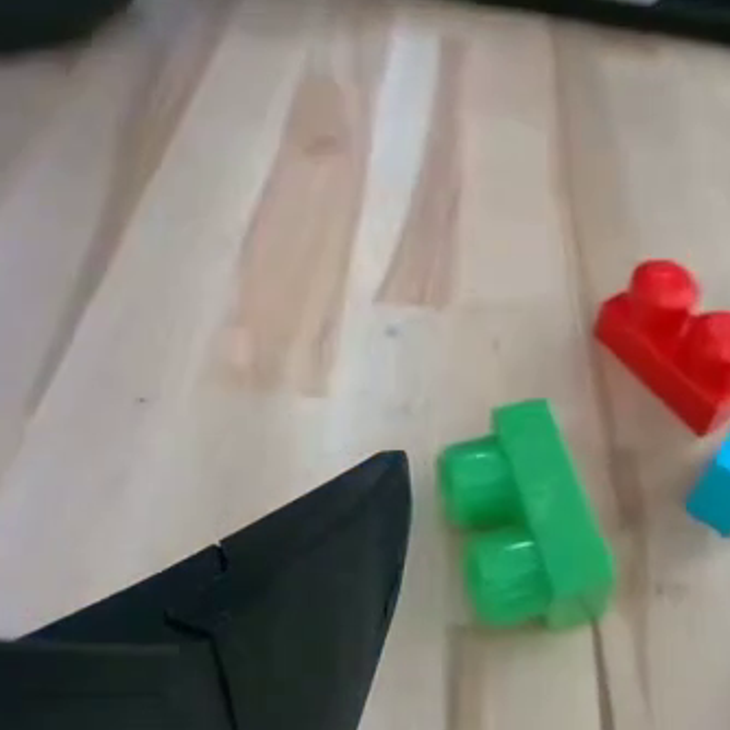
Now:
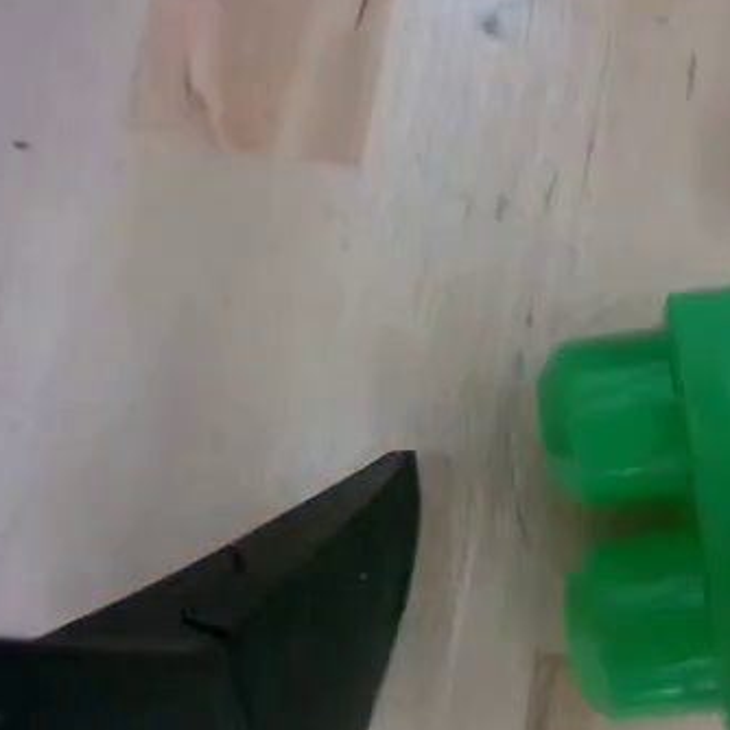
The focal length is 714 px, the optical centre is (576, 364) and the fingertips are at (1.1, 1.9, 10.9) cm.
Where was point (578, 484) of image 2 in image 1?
[459, 507]
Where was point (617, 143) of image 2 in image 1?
[462, 379]
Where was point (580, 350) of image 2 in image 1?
[454, 447]
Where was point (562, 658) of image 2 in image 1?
[464, 627]
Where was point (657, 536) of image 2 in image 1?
[503, 526]
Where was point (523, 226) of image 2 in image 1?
[417, 418]
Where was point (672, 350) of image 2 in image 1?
[497, 438]
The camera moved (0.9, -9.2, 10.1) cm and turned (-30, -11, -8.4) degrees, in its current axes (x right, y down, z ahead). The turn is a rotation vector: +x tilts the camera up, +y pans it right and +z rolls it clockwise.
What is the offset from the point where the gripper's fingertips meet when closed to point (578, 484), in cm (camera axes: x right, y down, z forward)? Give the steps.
Match in image 1: (459, 507)
Lens distortion: small
Corrected for the turn = (459, 507) rotated by (30, 11, 8.4) degrees = (607, 114)
Shift in y = 114 - 484 = -370 px
Pixels from centre = 114 - 364 = -250 px
Depth = (focal length * move down - pixels from centre * move ahead) / shift = (714 * (-9.2) - (-250) * 10.1) / (-370) = (-6568.8 - (-2525)) / (-370) = -4043.8 / (-370) = 10.9 cm
Right of the camera = (x - centre x) * depth / focal length = (578 - 576) * 10.9 / 714 = 0.0 cm
Down from the camera = (y - centre y) * depth / focal length = (484 - 364) * 10.9 / 714 = 1.8 cm
From the fingertips = (right, down, depth) - fingertips = (0.0, 1.8, 10.9) - (1.1, 1.9, 10.9) = (-1.1, -0.1, 0.0) cm
Between the fingers? yes
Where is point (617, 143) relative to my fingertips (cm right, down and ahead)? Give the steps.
Match in image 1: (462, 379)
Lens distortion: small
Corrected for the turn = (462, 379) rotated by (30, 11, 8.4) degrees = (626, -35)
Shift in y = -35 - 143 = -178 px
Pixels from centre = -35 - 364 = -399 px
Depth = (focal length * move down - pixels from centre * move ahead) / shift = (714 * (-9.2) - (-399) * 10.1) / (-178) = (-6568.8 - (-4029.9)) / (-178) = -2538.9 / (-178) = 14.3 cm
Right of the camera = (x - centre x) * depth / focal length = (617 - 576) * 14.3 / 714 = 0.8 cm
Down from the camera = (y - centre y) * depth / focal length = (143 - 364) * 14.3 / 714 = -4.4 cm
From the fingertips = (right, down, depth) - fingertips = (0.8, -4.4, 14.3) - (1.1, 1.9, 10.9) = (-0.3, -6.3, 3.4) cm
Between the fingers? no
